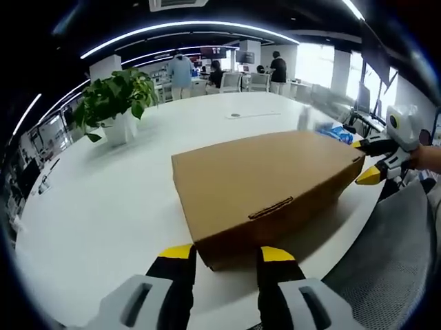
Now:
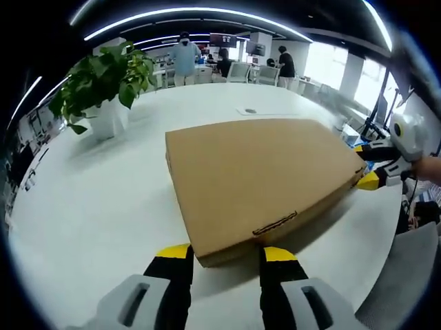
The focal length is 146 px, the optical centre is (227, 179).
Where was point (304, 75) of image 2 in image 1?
[295, 77]
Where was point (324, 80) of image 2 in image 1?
[314, 79]
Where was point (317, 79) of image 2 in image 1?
[307, 80]
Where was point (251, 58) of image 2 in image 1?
[242, 66]
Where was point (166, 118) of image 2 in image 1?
[168, 127]
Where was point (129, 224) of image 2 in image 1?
[145, 194]
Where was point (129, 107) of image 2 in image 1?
[139, 118]
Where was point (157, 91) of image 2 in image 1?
[158, 106]
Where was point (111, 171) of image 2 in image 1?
[128, 165]
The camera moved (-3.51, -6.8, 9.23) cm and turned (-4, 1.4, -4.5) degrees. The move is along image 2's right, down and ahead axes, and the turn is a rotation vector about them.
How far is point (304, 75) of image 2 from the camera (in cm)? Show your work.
Same point in image 1: (295, 77)
Lens distortion: too large to triangulate
Depth ≈ 343.3 cm
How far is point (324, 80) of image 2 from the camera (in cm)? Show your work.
Same point in image 1: (314, 79)
Lens distortion: too large to triangulate
Depth ≈ 294.5 cm
